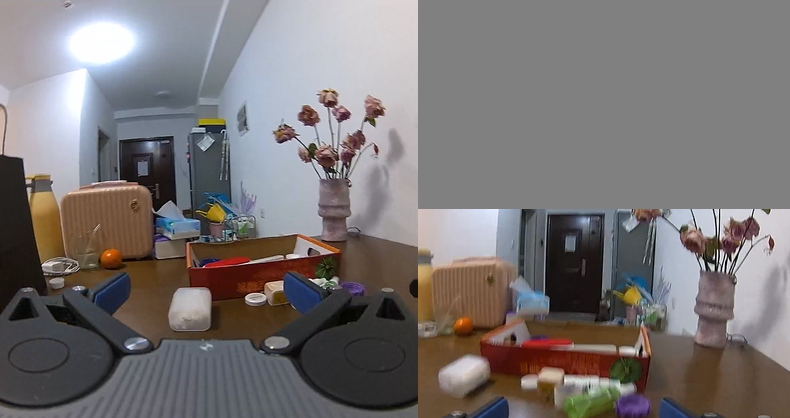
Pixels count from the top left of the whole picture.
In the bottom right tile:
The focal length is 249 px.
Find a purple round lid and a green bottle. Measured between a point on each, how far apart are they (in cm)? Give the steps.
Purple round lid: pixel (632, 407), depth ≈ 33.9 cm
Green bottle: pixel (590, 403), depth ≈ 34.1 cm
Difference in the image plane ≈ 5.9 cm
Depth difference = 34.1 - 33.9 = 0.2 cm
Distance = sqrt(difference in the image plane^2 + depth difference^2) = sqrt(5.9^2 + 0.2^2) = 5.9 cm
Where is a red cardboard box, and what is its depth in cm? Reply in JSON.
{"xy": [571, 360], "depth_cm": 43.3}
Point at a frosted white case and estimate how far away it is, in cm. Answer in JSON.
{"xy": [461, 374], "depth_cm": 37.9}
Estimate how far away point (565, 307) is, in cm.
502.2
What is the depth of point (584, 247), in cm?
468.5
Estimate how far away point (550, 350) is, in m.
0.434
